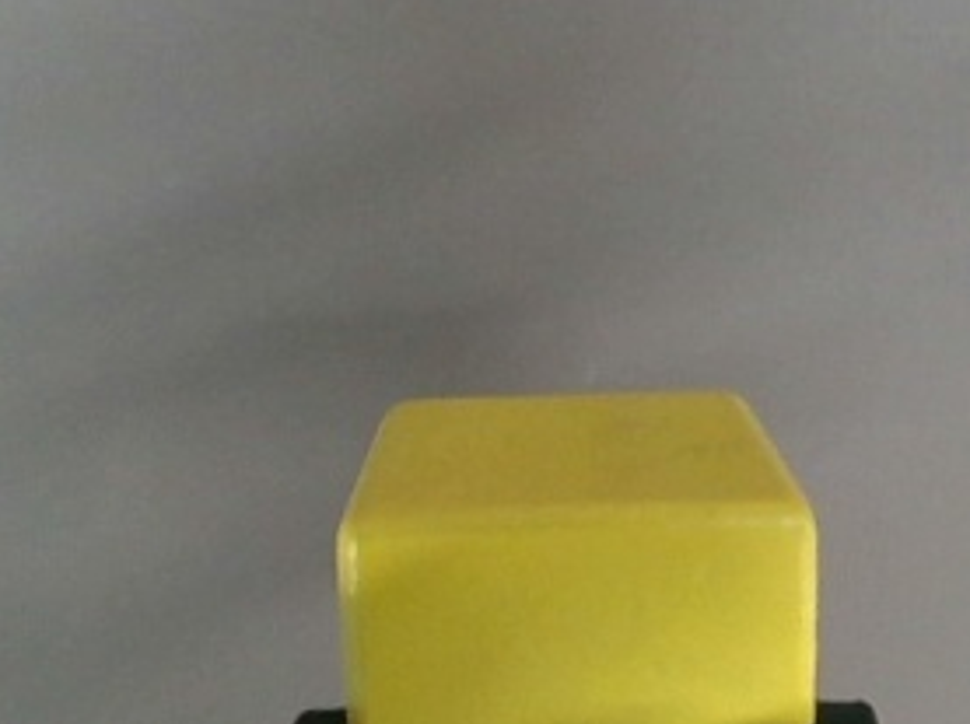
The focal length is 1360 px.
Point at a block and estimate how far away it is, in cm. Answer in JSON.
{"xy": [579, 659], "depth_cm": 13.9}
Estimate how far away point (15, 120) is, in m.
0.300
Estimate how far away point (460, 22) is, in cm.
30.0
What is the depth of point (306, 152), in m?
0.307
